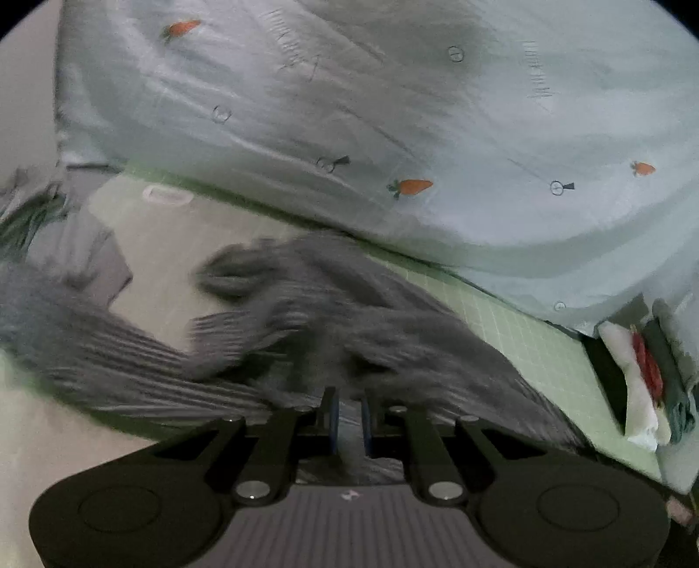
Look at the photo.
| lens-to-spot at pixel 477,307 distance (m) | 0.578 |
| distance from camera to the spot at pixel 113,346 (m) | 0.260 |
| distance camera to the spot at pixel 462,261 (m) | 0.577 |
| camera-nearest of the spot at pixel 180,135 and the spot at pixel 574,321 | spot at pixel 180,135 |
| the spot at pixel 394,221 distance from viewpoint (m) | 0.520 |
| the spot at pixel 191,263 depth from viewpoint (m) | 0.394 |
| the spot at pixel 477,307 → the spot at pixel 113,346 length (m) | 0.566 |
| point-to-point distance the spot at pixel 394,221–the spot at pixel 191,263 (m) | 0.320 |
